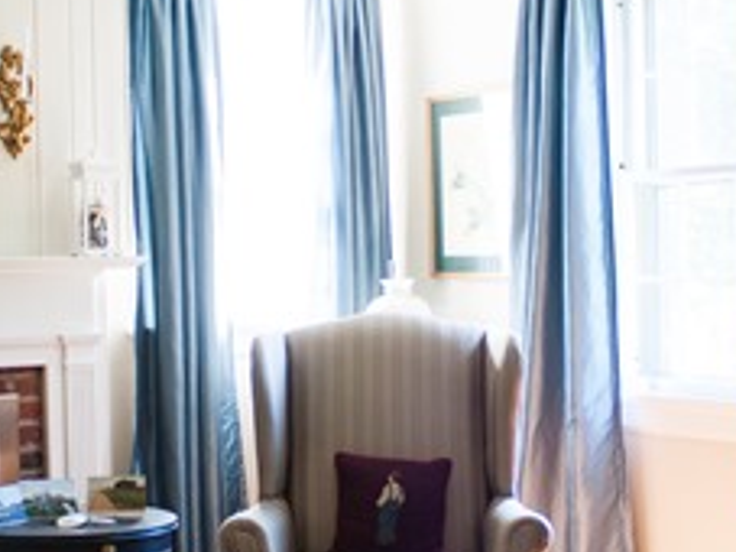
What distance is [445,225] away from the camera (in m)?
6.33

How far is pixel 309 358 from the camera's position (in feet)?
15.9

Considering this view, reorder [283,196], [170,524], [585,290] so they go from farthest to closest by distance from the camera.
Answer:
[283,196], [585,290], [170,524]

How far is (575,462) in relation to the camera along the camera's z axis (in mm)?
5382

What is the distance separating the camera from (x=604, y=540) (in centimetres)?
535

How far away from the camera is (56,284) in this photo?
577 centimetres

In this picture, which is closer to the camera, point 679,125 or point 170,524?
point 170,524

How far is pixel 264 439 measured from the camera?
185 inches

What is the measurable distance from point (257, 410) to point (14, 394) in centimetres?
132

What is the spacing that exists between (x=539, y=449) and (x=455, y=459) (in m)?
0.85

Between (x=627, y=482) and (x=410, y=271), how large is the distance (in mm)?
1411

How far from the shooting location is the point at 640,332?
554cm

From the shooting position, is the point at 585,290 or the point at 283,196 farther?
the point at 283,196

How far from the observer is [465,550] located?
4.64 metres

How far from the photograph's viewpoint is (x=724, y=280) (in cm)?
530

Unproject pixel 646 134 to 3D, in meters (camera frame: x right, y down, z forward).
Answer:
(0.86, -0.43, 5.50)

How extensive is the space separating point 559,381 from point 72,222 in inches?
66.5

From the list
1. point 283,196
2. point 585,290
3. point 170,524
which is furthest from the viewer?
point 283,196

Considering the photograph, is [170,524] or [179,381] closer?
[170,524]

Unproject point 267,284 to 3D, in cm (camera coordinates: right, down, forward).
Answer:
(-36, 3, 633)

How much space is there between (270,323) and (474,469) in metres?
1.75

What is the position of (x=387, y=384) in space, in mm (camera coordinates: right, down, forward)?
(52, 294, 4777)

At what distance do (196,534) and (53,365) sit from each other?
741mm
